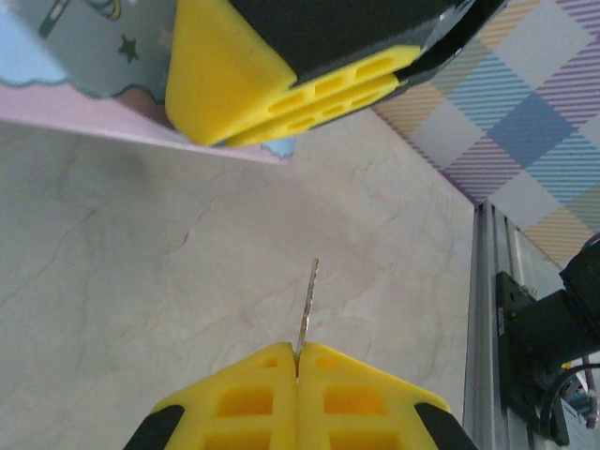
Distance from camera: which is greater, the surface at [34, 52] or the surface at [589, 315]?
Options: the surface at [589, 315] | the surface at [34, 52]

the surface at [589, 315]

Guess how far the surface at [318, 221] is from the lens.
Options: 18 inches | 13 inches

13 inches

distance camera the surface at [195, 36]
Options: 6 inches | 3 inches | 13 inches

3 inches

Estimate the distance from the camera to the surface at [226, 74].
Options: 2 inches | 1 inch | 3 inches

3 inches

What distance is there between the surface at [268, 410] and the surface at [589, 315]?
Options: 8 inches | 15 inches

15 inches

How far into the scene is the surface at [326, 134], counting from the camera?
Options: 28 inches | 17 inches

17 inches

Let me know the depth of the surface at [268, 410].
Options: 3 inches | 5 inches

3 inches

